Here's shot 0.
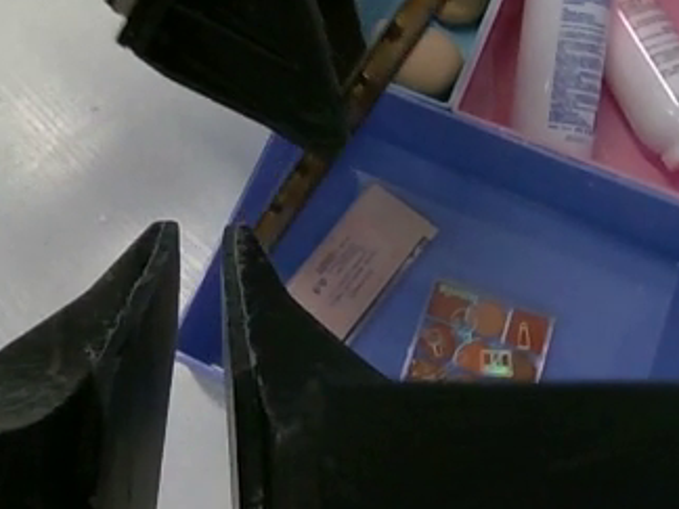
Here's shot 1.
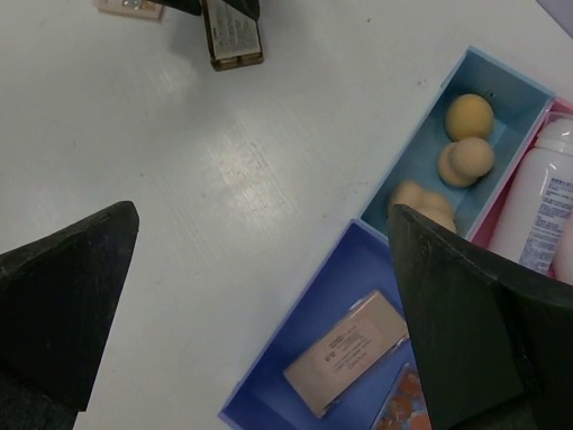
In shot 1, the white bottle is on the right.
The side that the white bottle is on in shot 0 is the right.
